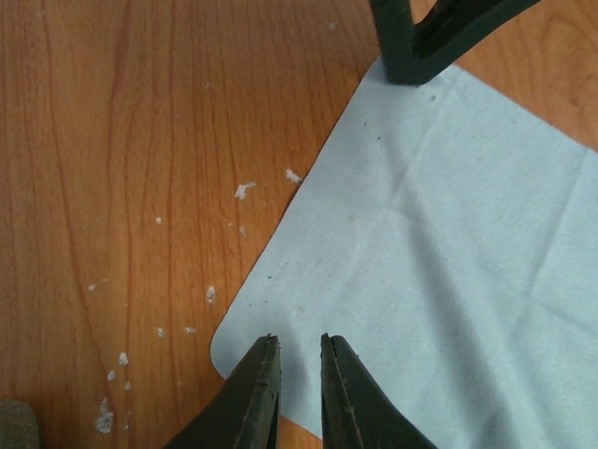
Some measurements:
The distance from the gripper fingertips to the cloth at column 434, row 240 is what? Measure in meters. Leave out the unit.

0.060

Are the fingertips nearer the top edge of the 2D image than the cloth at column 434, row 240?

no

